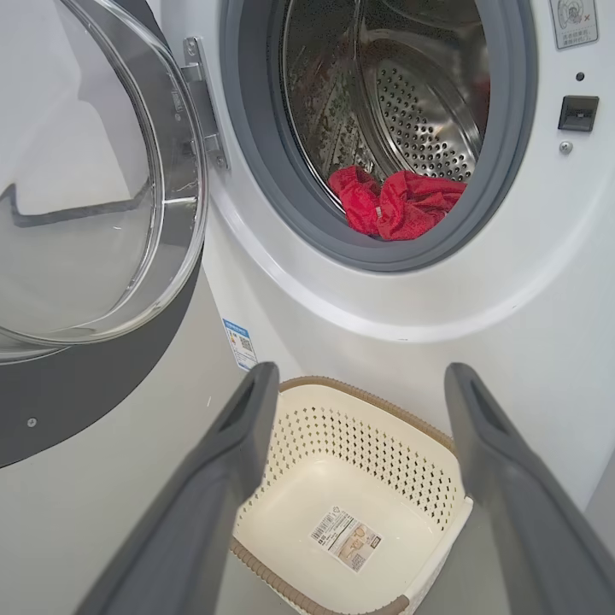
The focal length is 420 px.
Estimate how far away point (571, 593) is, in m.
0.054
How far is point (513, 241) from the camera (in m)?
0.358
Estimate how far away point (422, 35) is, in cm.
64.8
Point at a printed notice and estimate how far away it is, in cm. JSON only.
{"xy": [350, 541], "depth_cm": 54.6}
